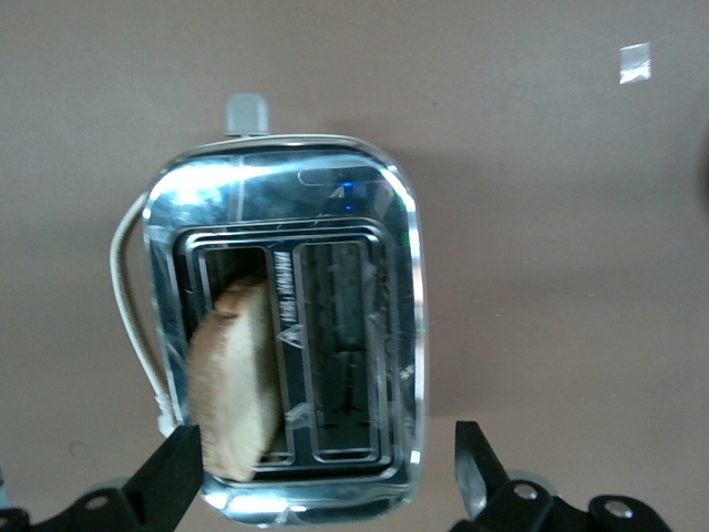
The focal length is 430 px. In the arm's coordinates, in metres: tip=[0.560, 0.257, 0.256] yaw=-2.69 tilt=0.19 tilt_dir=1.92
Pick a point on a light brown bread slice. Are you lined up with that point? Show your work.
Light brown bread slice: pixel (233, 370)
Where the gripper would land: (343, 334)
Gap right in the image ≈ -0.054 m
Gap up in the image ≈ -0.002 m
Image right, in the arm's axes = (cos(yaw), sin(yaw)) = (cos(-2.69), sin(-2.69)) = (-0.900, -0.436)
Image up, in the arm's axes = (-sin(yaw), cos(yaw)) = (0.436, -0.900)
Move = gap right × image right + gap up × image up = -0.054 × (-0.900, -0.436) + (-0.002) × (0.436, -0.900) = (0.048, 0.025) m
Target = tip + move = (0.560, 0.257) + (0.048, 0.025) = (0.608, 0.282) m
Distance to move = √(0.048² + 0.025²) = 0.054 m
Lined up (within 0.02 m)? 0.054 ≥ 0.02, so no
